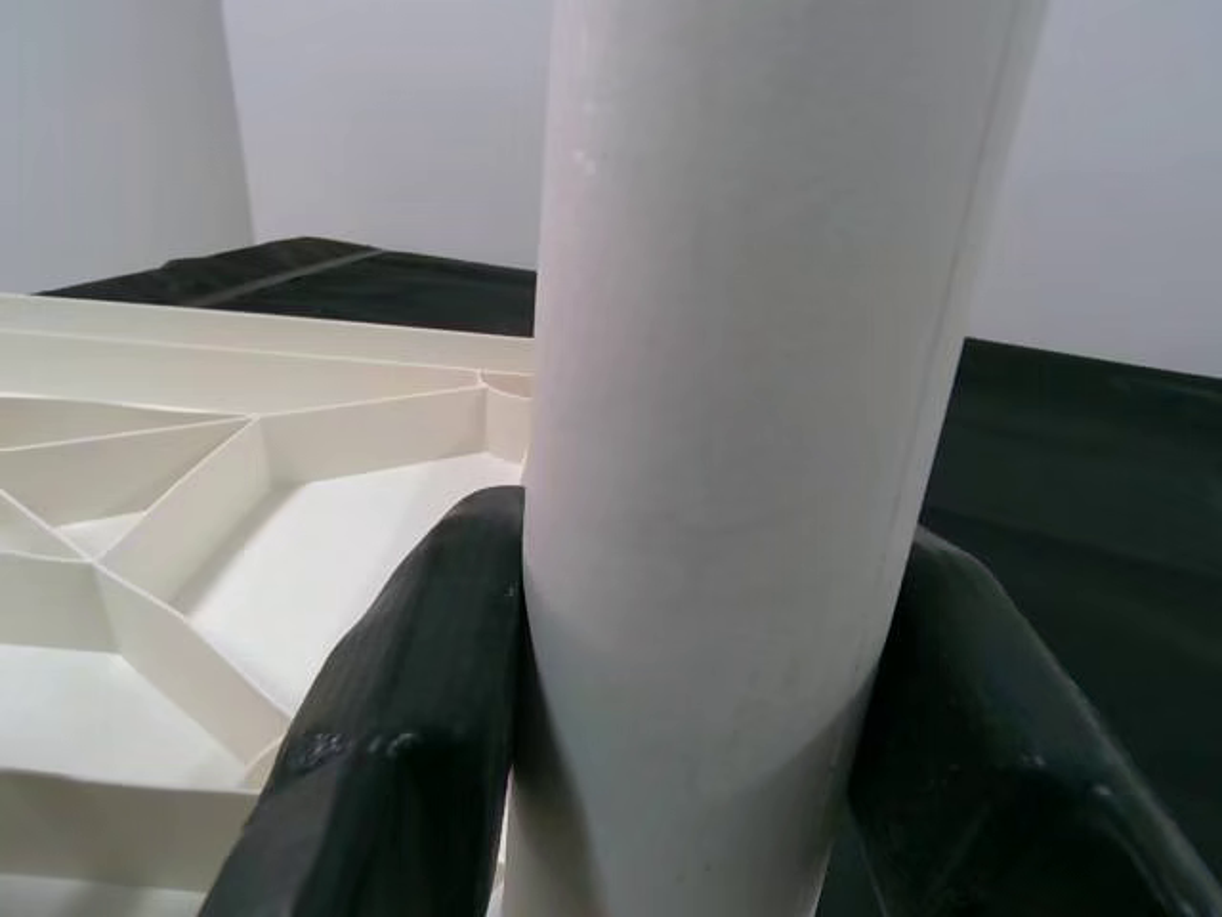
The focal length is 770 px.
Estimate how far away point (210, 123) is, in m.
0.789
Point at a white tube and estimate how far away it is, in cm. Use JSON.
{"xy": [770, 167], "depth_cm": 5.2}
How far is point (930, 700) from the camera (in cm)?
6.3
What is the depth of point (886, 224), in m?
0.054
